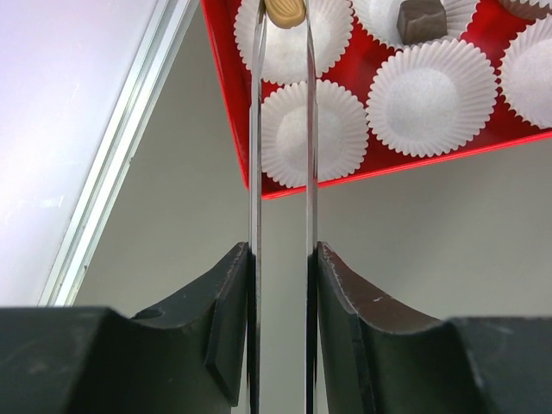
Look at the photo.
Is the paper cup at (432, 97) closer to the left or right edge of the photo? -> right
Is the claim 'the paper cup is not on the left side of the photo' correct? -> yes
